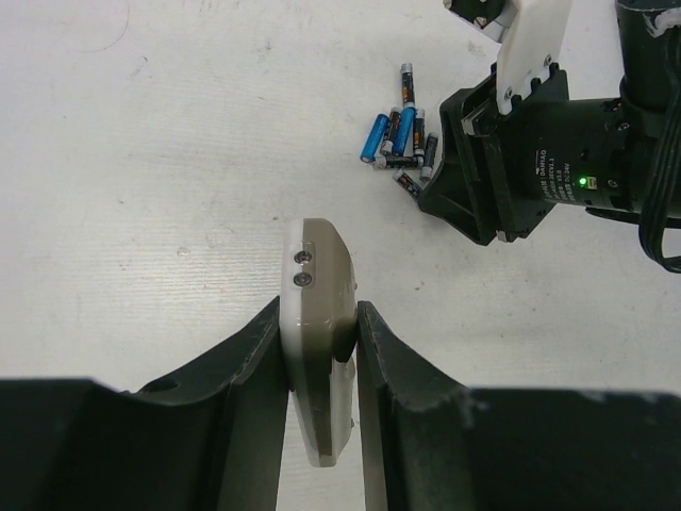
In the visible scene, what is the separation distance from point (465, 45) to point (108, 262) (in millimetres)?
359

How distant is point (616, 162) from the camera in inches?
7.61

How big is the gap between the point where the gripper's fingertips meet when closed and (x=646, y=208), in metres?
0.151

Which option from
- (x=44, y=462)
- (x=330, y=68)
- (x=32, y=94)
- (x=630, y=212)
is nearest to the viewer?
(x=44, y=462)

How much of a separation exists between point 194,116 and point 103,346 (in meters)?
0.179

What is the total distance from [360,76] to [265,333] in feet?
1.013

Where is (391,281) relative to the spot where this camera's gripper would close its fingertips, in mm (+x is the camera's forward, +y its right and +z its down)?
(183, 47, 0)

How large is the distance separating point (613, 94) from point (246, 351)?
482mm

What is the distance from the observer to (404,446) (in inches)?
1.96

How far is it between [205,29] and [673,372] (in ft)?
1.661

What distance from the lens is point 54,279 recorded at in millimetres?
279

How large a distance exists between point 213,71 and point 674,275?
1.505ft

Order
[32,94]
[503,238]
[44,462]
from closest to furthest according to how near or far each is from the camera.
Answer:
[44,462] < [503,238] < [32,94]

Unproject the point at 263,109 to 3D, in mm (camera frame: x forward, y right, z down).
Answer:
(333, -60, -120)

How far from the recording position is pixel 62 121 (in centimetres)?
29.6

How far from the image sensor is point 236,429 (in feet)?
0.228

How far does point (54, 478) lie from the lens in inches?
1.24

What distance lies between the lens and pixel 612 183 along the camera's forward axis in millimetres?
198

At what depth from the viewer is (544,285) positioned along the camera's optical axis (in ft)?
1.195

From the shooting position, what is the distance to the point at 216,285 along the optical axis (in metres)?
0.302

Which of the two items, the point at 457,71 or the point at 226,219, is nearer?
the point at 226,219

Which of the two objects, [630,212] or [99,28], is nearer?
[630,212]

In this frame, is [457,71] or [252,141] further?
[457,71]

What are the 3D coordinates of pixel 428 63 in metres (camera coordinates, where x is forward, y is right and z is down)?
(0.376, 0.081, -0.178)

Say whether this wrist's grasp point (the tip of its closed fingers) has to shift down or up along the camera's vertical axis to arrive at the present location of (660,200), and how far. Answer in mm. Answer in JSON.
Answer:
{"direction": "up", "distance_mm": 43}

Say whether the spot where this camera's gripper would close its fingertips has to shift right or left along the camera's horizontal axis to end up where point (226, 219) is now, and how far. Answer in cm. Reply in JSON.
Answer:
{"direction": "left", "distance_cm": 7.8}

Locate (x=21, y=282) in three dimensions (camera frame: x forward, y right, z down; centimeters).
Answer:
(27.4, -21.0, 1.5)
